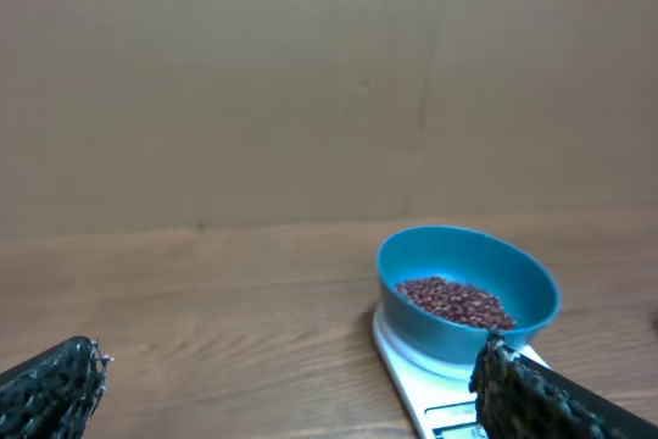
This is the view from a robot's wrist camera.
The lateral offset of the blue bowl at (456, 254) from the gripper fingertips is 0.192 meters to the right.
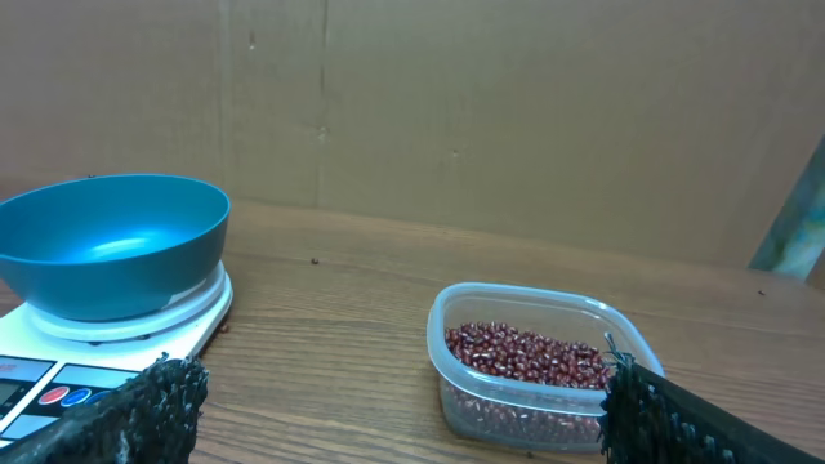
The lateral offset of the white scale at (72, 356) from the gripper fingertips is 0.241 meters to the left.
